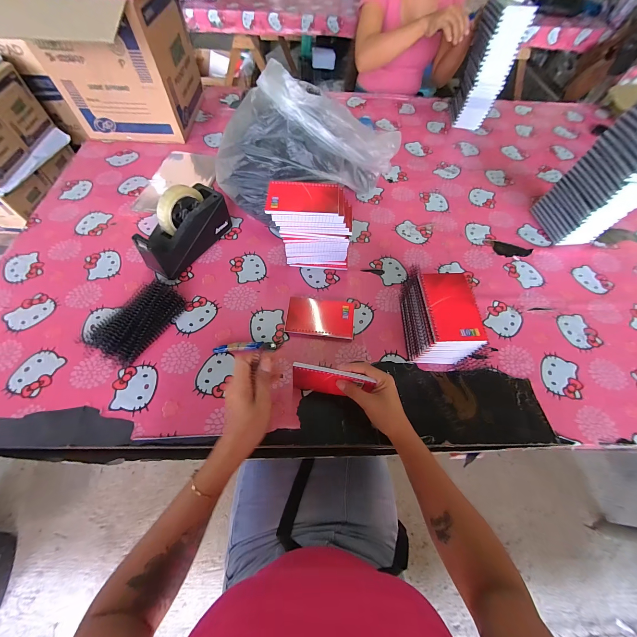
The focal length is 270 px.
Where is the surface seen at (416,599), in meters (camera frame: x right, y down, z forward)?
(0.100, 0.285, 0.272)

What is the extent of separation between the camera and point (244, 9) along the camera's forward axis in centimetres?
160.5

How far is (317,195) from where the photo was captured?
501 millimetres

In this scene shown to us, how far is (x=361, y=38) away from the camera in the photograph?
955 mm

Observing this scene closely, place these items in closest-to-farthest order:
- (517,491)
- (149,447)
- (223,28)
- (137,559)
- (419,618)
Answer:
(419,618) → (137,559) → (149,447) → (517,491) → (223,28)

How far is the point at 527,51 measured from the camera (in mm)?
1675

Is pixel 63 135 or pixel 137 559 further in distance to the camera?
pixel 63 135

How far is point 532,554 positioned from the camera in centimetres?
122.3

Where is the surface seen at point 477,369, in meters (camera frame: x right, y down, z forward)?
(0.307, 0.098, 0.518)

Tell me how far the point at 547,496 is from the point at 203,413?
5.434 ft

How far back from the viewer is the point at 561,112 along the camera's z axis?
1.074 m

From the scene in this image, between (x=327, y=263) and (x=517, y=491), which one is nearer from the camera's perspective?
(x=327, y=263)

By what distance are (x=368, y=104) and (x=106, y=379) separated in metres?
1.213

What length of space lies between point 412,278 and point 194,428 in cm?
46.5

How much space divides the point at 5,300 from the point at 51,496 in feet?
3.775

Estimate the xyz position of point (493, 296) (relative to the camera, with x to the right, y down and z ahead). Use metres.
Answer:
(0.395, -0.050, 0.605)

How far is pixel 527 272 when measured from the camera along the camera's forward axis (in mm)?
646

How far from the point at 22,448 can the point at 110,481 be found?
1.039 m

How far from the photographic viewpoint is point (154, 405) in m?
0.466

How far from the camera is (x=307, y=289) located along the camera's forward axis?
590mm

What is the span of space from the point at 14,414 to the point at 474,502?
1.655 m

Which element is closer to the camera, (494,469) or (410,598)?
(410,598)

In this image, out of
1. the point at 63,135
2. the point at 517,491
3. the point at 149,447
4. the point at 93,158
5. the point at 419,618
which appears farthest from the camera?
the point at 63,135
